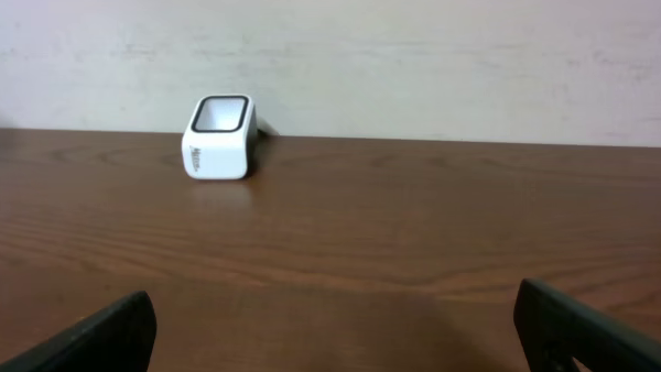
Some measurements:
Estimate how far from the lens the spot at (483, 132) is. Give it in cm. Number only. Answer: 58.2
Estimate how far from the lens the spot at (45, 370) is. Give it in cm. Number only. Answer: 6.1
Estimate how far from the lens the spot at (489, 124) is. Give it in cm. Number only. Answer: 57.4
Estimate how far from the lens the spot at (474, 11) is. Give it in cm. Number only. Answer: 49.8
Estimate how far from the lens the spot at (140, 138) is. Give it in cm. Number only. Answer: 63.0
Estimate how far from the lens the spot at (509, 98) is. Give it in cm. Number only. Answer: 55.0
